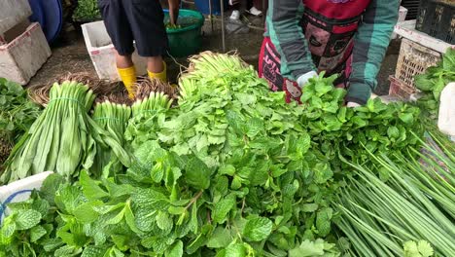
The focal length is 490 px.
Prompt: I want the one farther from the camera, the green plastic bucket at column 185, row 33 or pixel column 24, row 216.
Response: Probably the green plastic bucket at column 185, row 33.

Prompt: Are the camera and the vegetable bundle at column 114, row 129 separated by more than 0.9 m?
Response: Yes.

